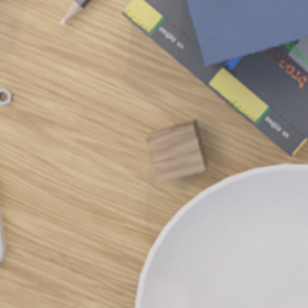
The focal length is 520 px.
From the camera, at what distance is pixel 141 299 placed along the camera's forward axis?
31.7cm

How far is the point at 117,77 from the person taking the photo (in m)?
0.334

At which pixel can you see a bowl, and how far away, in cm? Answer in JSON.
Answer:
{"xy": [286, 287], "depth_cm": 33.8}

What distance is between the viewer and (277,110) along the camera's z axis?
303 millimetres

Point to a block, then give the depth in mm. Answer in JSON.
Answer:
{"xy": [177, 150], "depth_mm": 307}

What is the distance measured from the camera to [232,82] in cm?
30.4

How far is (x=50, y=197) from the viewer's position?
13.98 inches

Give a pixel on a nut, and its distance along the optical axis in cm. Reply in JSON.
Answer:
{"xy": [0, 99], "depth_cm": 34.6}

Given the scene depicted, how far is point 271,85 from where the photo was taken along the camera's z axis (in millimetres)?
301

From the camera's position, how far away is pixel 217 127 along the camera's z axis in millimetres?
330

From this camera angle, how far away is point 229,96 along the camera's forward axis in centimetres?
30.6
